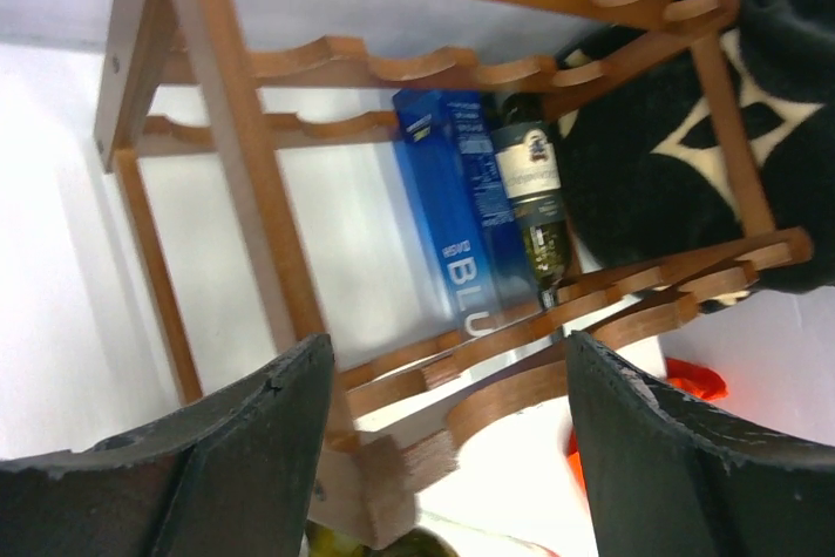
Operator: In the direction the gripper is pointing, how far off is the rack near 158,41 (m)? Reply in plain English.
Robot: Looking down the gripper's axis, the fingertips are behind the rack near 158,41 by 0.137m.
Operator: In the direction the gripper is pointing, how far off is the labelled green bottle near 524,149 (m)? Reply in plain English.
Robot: Looking down the gripper's axis, the fingertips are behind the labelled green bottle near 524,149 by 0.340m.
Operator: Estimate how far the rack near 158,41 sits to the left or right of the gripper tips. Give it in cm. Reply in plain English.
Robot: The left/right gap between the gripper fingers and the rack near 158,41 measures 12.6cm to the left.
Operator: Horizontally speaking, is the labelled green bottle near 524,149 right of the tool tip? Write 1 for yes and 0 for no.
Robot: 1
